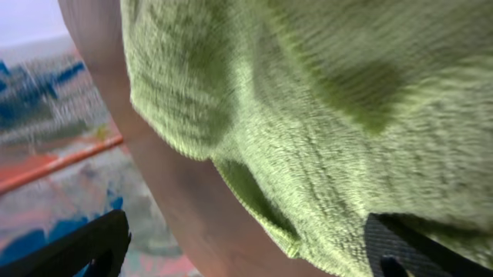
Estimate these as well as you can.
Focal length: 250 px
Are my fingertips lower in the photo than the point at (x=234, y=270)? no
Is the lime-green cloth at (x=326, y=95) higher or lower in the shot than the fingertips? higher
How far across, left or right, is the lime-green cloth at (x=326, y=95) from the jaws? 3 centimeters to the right
